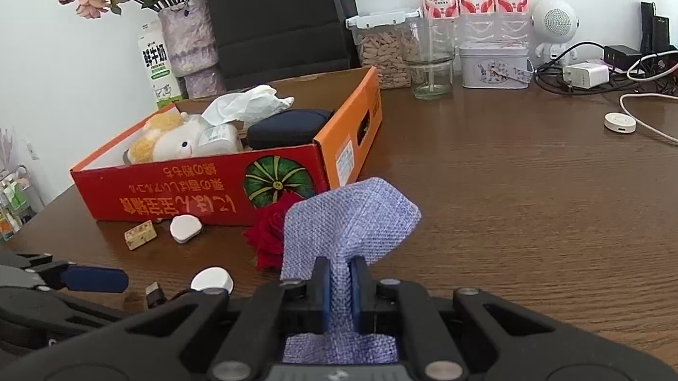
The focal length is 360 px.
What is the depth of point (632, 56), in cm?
44.2
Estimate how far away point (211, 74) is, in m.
0.69
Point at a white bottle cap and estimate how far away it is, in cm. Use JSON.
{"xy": [213, 277], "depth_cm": 23.7}
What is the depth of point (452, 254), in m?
0.23
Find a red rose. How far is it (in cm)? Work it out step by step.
Position in the image: (266, 233)
Endpoints: (257, 268), (277, 201)
Size in the image = sqrt((277 - 257)^2 + (268 - 201)^2) = 70 px
Actual size ≈ 4.9 cm
Depth = focal length * actual size / size in the image = 360 * 4.9 / 70 = 25.2 cm
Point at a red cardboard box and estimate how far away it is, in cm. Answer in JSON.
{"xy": [218, 189], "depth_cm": 28.6}
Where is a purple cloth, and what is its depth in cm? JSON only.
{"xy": [366, 218], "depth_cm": 16.3}
